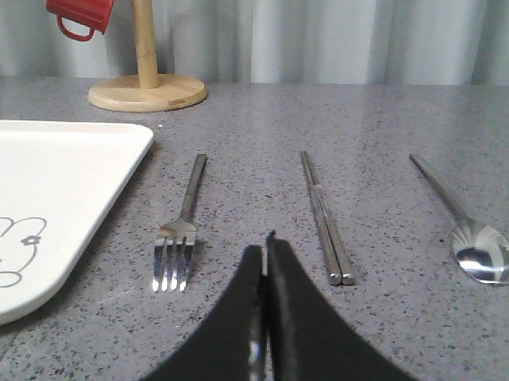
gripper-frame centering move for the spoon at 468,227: Right by 0.140 meters; down by 0.084 meters.
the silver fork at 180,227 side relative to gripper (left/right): Left.
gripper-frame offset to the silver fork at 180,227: Left by 0.054 meters; down by 0.070 meters; forward by 0.148 meters.
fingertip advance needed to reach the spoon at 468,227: 0.174 meters.
